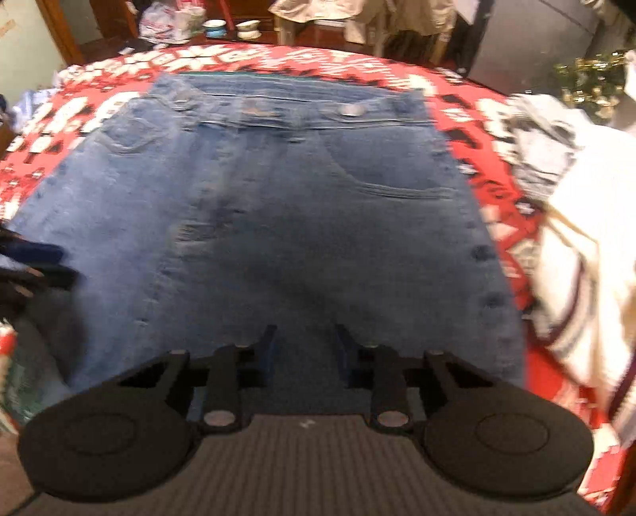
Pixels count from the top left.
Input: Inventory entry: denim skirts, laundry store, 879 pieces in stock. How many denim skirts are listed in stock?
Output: The inventory lists 879 pieces in stock.
Input: Depth of the point at (469, 118) from the viewer? Report lengths in inches.
Output: 10.2 inches
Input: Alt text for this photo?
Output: A blue denim garment lies spread out on a red patterned cloth in front of a black gripper.
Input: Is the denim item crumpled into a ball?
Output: No, it's spread out flat.
Input: Which is the more faraway one, the spot at pixel (254, 79) or the spot at pixel (479, 286)?
Output: the spot at pixel (254, 79)
Input: Tell me the distance from the viewpoint to the point at (545, 146). Report lengths in inches.
Output: 8.0 inches
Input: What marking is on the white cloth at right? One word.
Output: Stripes
Input: Distance, the point at (469, 118) to the spot at pixel (479, 286)? Report lengths in inches.
Output: 7.9 inches
